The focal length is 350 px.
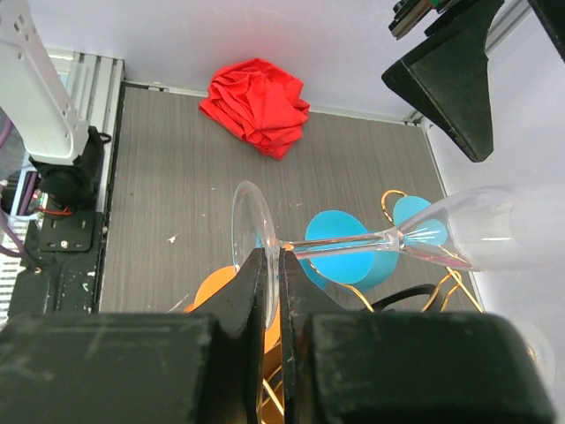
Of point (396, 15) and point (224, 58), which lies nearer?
point (396, 15)

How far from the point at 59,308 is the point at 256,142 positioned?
428mm

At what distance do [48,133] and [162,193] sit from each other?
237 millimetres

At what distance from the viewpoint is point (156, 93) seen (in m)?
0.695

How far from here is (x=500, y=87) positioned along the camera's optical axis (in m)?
0.707

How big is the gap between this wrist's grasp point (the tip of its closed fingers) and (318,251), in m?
0.030

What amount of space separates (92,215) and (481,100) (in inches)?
21.27

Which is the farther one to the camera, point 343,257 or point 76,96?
point 76,96

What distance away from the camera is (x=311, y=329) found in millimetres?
40

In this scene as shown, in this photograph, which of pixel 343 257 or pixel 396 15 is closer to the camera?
pixel 396 15

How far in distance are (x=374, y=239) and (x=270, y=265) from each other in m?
0.072

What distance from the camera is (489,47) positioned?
717 millimetres

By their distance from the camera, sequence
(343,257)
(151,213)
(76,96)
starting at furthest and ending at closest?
(76,96)
(151,213)
(343,257)

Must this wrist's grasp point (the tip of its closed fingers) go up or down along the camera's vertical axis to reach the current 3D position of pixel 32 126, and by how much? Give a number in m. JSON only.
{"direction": "up", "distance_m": 0.114}

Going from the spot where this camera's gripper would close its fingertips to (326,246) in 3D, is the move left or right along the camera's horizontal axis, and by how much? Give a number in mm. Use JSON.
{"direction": "right", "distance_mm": 26}

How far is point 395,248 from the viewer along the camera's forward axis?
184mm

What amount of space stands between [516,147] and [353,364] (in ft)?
2.621

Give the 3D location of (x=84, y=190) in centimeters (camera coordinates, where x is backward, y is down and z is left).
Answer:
(-48.9, -3.6, 27.5)

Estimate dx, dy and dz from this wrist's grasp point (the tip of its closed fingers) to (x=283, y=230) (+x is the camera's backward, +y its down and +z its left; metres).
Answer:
(-0.494, 0.008, -0.013)

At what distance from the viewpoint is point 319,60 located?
2.444 ft

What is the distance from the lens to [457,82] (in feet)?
0.669

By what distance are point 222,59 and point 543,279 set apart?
2.434 feet

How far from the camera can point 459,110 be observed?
202mm

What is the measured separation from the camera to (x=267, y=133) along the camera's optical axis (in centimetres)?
67.6

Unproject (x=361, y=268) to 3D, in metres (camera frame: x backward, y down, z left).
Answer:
(-0.343, 0.052, -0.083)

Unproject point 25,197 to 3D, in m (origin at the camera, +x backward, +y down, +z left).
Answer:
(-0.537, -0.029, 0.396)

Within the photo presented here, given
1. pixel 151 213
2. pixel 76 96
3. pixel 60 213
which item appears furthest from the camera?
pixel 76 96
